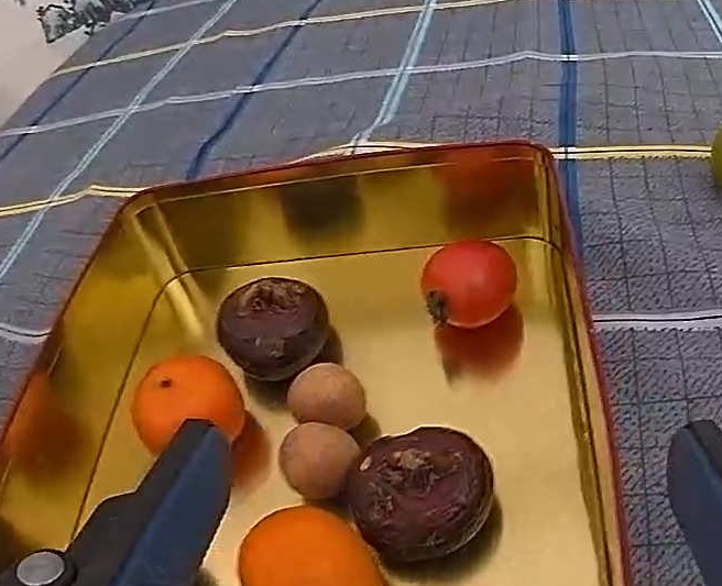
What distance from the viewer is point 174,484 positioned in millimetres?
92

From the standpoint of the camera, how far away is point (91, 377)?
242 millimetres

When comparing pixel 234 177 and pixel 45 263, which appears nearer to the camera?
pixel 234 177

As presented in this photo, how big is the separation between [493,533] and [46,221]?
1.039 ft

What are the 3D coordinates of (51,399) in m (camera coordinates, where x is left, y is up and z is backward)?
(0.108, -0.038, -0.217)

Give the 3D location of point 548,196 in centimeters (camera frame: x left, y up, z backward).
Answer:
(-6.8, 3.5, -24.0)

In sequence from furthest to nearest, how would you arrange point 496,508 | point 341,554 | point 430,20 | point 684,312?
1. point 430,20
2. point 684,312
3. point 496,508
4. point 341,554

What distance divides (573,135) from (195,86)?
11.11 inches

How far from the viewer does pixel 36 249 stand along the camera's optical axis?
0.360 m

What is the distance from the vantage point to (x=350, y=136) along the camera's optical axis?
365 mm

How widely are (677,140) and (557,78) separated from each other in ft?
0.295

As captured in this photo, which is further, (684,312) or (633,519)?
(684,312)

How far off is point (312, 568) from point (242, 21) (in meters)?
0.504

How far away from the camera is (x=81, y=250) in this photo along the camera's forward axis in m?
0.345

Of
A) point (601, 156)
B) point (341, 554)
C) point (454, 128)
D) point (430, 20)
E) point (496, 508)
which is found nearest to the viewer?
point (341, 554)

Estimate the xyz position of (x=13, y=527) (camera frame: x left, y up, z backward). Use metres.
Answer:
(0.112, -0.075, -0.187)

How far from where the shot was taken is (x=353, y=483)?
190 mm

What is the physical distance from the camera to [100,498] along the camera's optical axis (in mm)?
227

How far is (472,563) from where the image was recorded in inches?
7.28

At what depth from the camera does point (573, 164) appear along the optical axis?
0.995 feet

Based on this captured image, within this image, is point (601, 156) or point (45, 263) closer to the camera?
point (601, 156)

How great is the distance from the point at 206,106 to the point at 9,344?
0.702 feet

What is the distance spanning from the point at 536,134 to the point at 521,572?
217 mm
